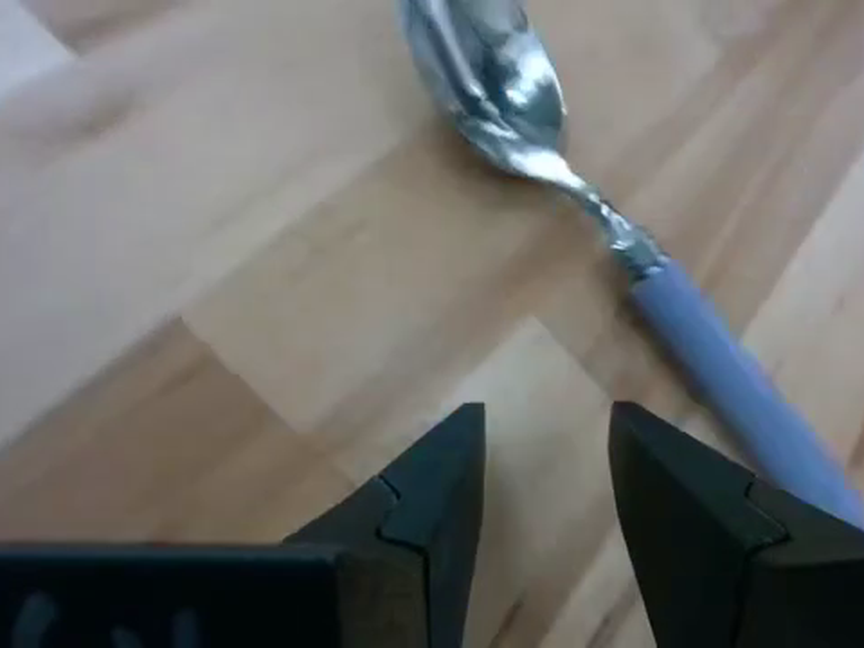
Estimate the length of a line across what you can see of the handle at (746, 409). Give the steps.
Actual size ≈ 1.4 cm
Endpoints: (726, 425), (774, 387)
Apparent size = sqrt((774 - 726)^2 + (425 - 387)^2) = 61 px
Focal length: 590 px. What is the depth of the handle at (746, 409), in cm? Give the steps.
Depth = focal length * actual size / apparent size = 590 * 1.4 / 61 = 13.5 cm
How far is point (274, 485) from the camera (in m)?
0.095
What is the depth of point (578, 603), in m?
0.111
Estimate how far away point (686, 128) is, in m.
0.151
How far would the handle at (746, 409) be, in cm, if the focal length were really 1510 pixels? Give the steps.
Depth = focal length * actual size / apparent size = 1510 * 1.4 / 61 = 34.7 cm
